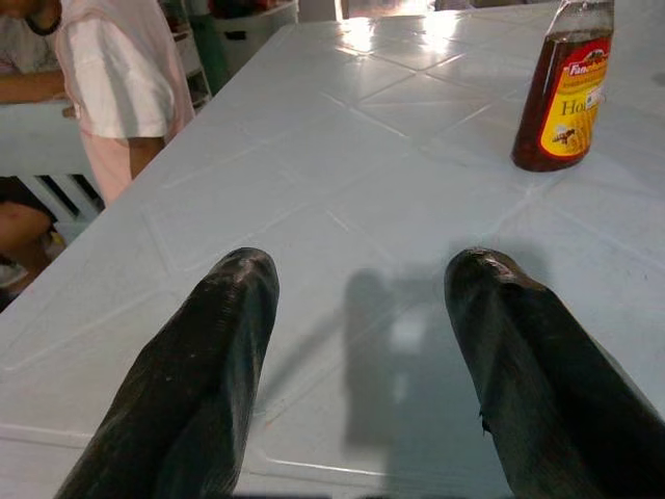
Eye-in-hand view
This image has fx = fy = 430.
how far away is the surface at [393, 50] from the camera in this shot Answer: 0.583 m
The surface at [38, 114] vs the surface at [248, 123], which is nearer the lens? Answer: The surface at [248, 123]
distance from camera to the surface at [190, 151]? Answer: 0.393 m
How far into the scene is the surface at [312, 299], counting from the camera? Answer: 0.224 m
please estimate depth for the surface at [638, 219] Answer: 0.249 m
